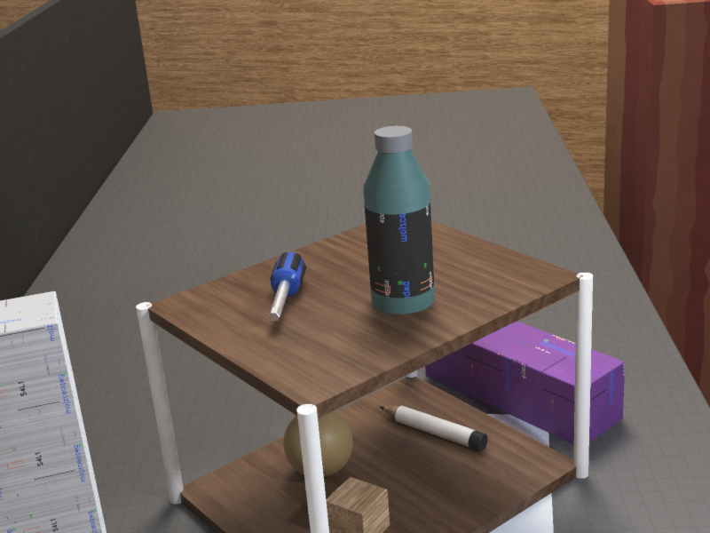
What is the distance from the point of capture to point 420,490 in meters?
0.967

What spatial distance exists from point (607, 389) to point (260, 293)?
368 mm

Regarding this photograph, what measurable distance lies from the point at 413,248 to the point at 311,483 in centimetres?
20.9

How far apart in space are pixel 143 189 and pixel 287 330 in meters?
1.061

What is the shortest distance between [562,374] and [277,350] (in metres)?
0.341

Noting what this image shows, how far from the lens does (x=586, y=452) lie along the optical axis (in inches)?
38.37

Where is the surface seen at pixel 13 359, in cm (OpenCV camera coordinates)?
(-21.8, 5.9, 66.3)

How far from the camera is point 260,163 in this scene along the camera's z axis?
1938 millimetres

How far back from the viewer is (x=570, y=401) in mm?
1021

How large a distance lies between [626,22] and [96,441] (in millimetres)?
1267

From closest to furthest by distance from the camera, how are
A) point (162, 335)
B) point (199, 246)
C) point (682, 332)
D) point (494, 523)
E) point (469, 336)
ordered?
point (469, 336)
point (494, 523)
point (162, 335)
point (199, 246)
point (682, 332)

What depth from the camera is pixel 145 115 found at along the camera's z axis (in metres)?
2.278

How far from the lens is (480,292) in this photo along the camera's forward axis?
892mm

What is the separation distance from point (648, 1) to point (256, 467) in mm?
1111

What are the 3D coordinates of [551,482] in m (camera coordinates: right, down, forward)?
(0.183, 0.201, 0.964)

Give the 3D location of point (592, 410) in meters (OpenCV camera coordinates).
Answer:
(0.235, 0.143, 1.027)

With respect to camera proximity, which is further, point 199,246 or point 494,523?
point 199,246

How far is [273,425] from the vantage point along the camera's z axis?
3.642 ft

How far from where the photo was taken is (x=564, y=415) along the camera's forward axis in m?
1.034

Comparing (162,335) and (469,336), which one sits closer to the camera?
(469,336)

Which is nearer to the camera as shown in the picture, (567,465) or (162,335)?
(567,465)

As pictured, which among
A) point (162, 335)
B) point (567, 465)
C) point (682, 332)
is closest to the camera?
point (567, 465)

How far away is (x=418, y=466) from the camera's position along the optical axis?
1002 millimetres
